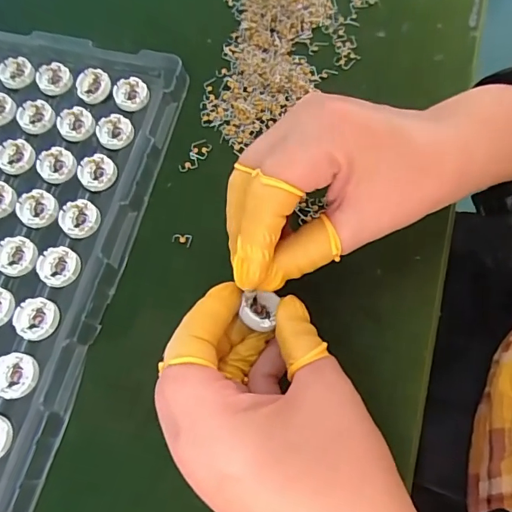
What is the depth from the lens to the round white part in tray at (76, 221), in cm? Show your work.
Edges: (57, 219), (101, 219)
Physical size across the line of sight ≈ 2.6 cm
Size in the image = 101 - 57 = 44 px
Focal length ≈ 450 px
Depth = focal length × physical size / size in the image = 450 × 2.6 / 44 = 26.6 cm
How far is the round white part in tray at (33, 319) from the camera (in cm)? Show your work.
Edges: (12, 319), (59, 319)
Physical size across the line of sight ≈ 2.6 cm
Size in the image = 59 - 12 = 47 px
Depth = focal length × physical size / size in the image = 450 × 2.6 / 47 = 24.9 cm
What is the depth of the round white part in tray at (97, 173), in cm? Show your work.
Edges: (77, 172), (117, 172)
Physical size across the line of sight ≈ 2.5 cm
Size in the image = 117 - 77 = 40 px
Depth = focal length × physical size / size in the image = 450 × 2.5 / 40 = 28.1 cm
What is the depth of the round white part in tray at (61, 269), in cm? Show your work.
Edges: (35, 266), (81, 266)
Physical size across the line of sight ≈ 2.6 cm
Size in the image = 81 - 35 = 46 px
Depth = focal length × physical size / size in the image = 450 × 2.6 / 46 = 25.4 cm
